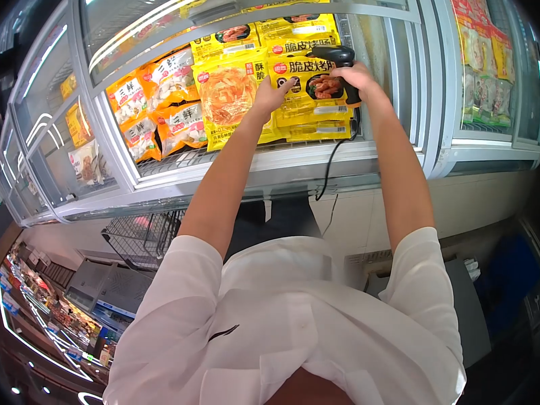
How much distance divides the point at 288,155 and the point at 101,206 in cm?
73.9

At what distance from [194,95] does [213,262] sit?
2.283 feet

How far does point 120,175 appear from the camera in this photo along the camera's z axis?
16.99 inches

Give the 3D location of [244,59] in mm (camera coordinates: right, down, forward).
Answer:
(-70, -403, 480)

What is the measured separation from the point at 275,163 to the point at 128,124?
805mm

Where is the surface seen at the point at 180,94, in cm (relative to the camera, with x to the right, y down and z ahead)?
(-34.8, -42.3, 67.9)

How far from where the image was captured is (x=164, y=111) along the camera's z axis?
694mm

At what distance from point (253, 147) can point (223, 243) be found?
0.174 m

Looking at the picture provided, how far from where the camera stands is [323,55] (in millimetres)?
373

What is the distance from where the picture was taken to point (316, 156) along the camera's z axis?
14.93 inches

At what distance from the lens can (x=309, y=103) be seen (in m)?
0.451

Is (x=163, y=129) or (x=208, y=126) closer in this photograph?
(x=208, y=126)

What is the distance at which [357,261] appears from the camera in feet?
6.270

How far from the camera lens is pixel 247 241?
0.581 meters

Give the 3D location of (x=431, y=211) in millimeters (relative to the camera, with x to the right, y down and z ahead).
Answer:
(240, 15, 239)

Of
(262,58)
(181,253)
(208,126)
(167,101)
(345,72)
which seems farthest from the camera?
(167,101)

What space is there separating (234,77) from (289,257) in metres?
0.505

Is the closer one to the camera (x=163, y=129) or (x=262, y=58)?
(x=262, y=58)

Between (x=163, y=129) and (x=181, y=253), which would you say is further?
(x=163, y=129)

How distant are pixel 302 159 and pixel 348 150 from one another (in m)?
0.093

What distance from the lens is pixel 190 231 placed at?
0.863 ft

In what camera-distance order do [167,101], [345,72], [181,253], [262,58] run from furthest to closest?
[167,101], [262,58], [345,72], [181,253]

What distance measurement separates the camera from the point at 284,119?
18.22 inches
